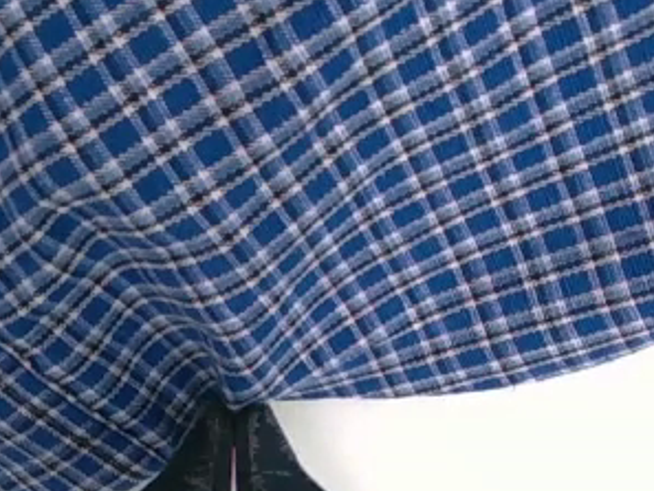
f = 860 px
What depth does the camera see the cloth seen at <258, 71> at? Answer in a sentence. In camera coordinates, the cloth seen at <258, 71> has a depth of 12.1 centimetres.
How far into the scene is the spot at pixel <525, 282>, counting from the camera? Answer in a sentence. From the lens, the spot at pixel <525, 282> is about 13.8 centimetres away.
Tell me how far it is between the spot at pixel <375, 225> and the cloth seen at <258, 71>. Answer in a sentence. The cloth seen at <258, 71> lies at a distance from the spot at pixel <375, 225> of about 3.0 centimetres.
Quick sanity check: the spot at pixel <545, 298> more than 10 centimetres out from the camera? yes
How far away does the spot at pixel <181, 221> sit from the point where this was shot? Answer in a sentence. In camera coordinates, the spot at pixel <181, 221> has a depth of 12.5 centimetres.
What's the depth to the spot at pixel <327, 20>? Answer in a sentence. Measured from the camera, the spot at pixel <327, 20> is 12.0 centimetres away.
